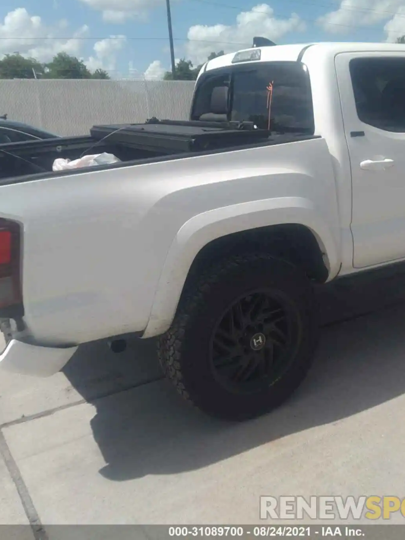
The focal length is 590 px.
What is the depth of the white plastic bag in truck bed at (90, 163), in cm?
341.0
